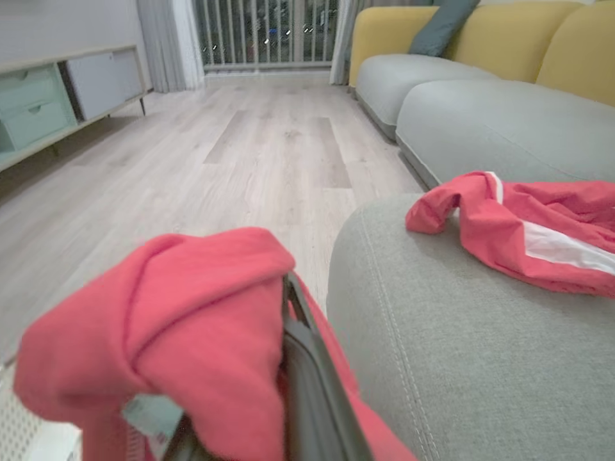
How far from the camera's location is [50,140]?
144.3 cm

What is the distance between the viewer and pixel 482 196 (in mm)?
391

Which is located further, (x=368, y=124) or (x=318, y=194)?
(x=368, y=124)

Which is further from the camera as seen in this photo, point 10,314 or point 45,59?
point 45,59

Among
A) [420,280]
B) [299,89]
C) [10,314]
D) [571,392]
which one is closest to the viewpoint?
[571,392]

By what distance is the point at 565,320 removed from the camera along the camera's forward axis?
0.309m

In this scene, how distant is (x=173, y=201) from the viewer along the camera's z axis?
1.295 m

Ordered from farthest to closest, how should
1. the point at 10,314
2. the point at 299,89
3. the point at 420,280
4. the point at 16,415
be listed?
1. the point at 299,89
2. the point at 10,314
3. the point at 16,415
4. the point at 420,280

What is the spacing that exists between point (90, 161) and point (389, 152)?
169.2cm

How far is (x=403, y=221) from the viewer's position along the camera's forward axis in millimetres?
481

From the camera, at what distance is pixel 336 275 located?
1.714 ft

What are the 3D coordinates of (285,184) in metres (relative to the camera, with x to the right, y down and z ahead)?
(-0.101, -0.206, 1.455)

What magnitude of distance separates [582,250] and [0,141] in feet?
6.269

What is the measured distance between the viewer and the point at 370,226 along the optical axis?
0.504m

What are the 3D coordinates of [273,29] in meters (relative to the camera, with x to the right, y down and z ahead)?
(-0.404, -2.392, 3.751)

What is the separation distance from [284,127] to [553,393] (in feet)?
7.190

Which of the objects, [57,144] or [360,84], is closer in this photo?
[57,144]

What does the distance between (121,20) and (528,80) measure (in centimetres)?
320.3

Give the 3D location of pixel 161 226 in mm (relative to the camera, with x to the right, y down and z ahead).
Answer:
(-540, -14, 1128)

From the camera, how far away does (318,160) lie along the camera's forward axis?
1.714m

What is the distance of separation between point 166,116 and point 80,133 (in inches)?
26.43

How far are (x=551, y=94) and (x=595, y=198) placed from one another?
1.061 metres

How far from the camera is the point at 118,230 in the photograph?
3.614 feet
